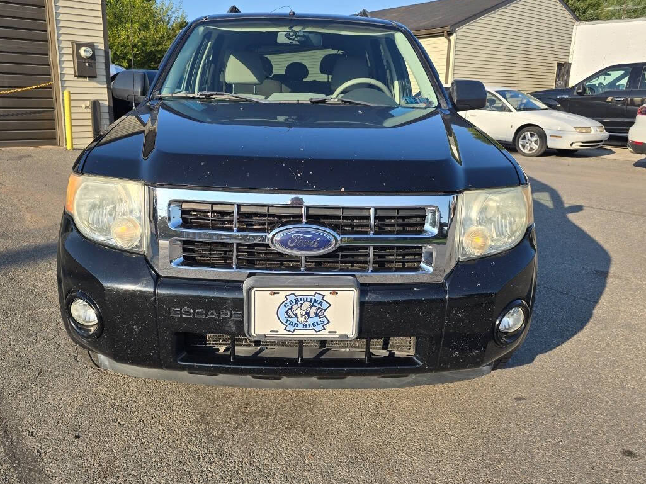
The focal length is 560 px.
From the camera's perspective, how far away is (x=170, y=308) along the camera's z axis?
1963 millimetres

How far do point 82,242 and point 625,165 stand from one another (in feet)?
36.6

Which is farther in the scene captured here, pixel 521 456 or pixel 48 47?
pixel 48 47

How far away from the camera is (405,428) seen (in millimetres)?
2406

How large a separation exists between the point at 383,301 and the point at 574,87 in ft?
43.8

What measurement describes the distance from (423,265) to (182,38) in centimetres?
234

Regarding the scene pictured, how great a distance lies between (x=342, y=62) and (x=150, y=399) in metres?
2.23

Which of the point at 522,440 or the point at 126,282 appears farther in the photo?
the point at 522,440

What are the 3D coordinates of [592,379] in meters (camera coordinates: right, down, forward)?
(1.35, 0.69, 2.87)

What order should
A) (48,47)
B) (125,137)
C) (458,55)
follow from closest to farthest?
(125,137) < (48,47) < (458,55)

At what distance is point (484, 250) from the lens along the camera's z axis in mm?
2175

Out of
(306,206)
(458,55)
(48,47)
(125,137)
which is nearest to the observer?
(306,206)

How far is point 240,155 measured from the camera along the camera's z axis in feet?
6.63

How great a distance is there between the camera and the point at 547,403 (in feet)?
8.66

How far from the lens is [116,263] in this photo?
2.01 metres

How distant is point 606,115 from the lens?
12920 mm

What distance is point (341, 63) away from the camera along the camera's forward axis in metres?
3.41

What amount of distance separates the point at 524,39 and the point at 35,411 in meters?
25.1

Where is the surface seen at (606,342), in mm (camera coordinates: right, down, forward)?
(1636, 576, 3310)

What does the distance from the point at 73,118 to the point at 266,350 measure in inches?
371

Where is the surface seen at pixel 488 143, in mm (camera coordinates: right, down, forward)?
(752, -452, 2562)

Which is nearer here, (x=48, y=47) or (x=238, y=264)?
(x=238, y=264)

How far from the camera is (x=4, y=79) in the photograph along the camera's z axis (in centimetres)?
910
